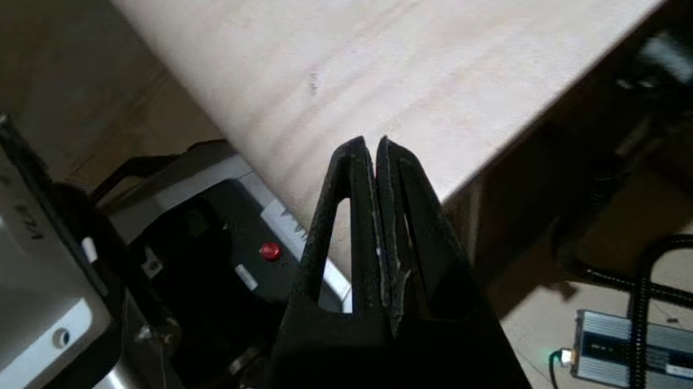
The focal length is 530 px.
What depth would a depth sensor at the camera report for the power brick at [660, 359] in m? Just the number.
0.809
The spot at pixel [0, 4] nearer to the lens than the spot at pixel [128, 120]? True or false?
false
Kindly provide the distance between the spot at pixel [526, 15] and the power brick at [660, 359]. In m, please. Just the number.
0.801
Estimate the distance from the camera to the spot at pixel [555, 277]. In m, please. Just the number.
0.887
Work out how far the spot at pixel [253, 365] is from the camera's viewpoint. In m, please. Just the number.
0.760
